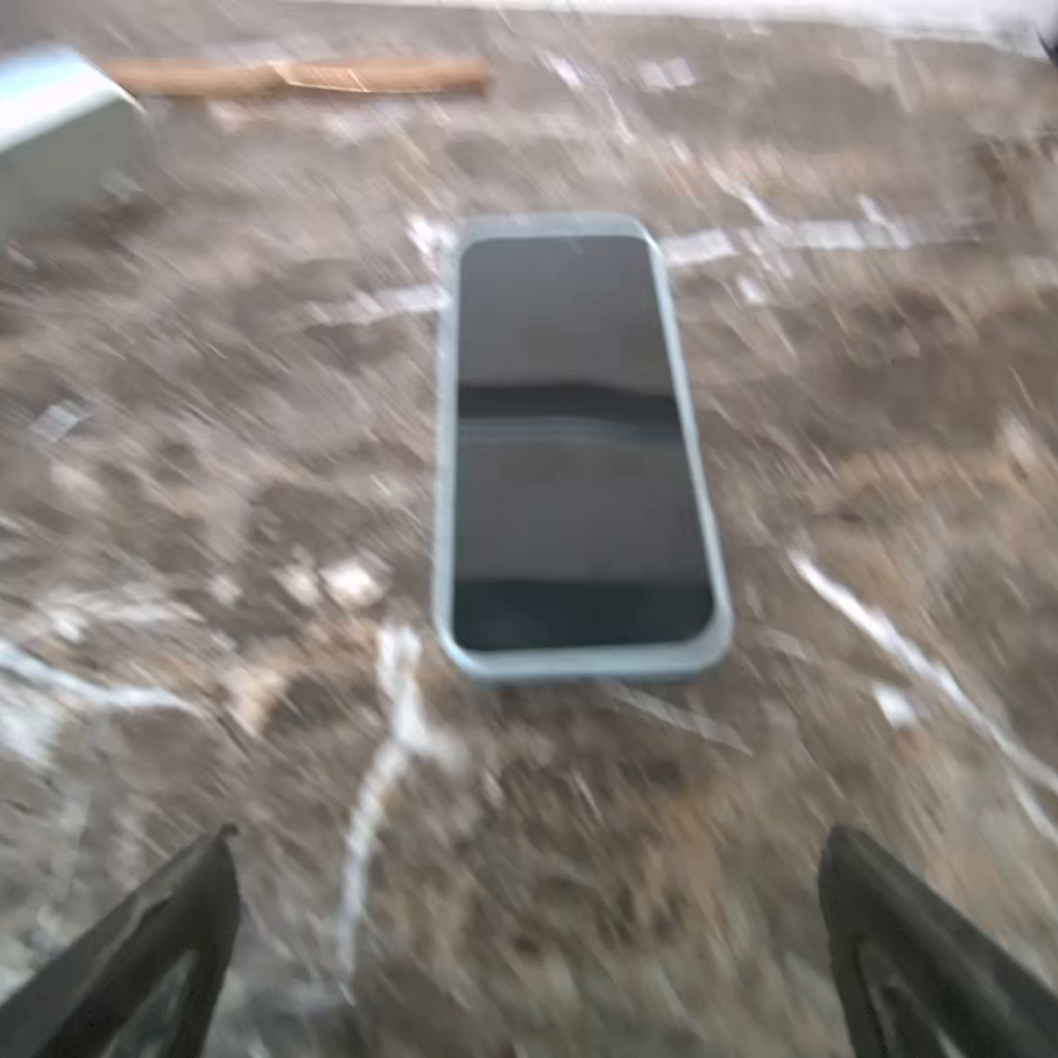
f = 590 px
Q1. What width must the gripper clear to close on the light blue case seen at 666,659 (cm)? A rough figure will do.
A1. 8 cm

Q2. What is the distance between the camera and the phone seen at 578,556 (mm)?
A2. 165 mm

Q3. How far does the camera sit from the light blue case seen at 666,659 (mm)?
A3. 152 mm

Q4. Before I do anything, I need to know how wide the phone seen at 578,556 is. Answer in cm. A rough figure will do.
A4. 8 cm

